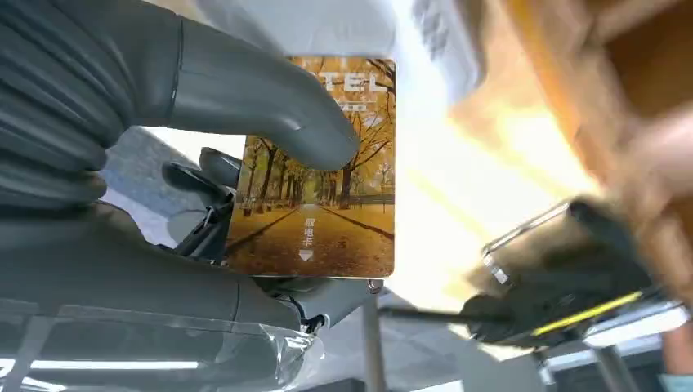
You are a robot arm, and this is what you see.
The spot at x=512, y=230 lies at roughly 11.7in from the camera.
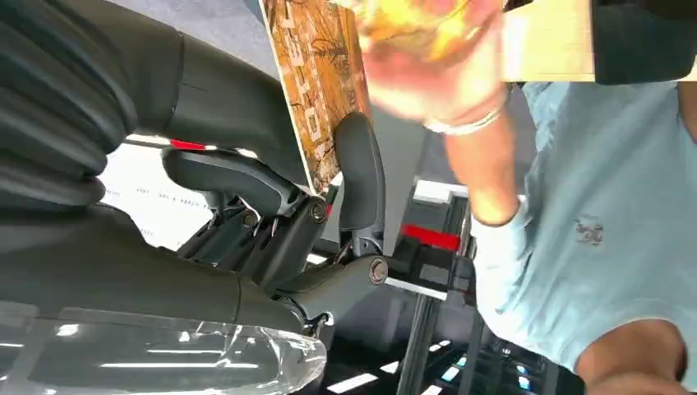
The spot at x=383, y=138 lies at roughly 42.1in from the camera.
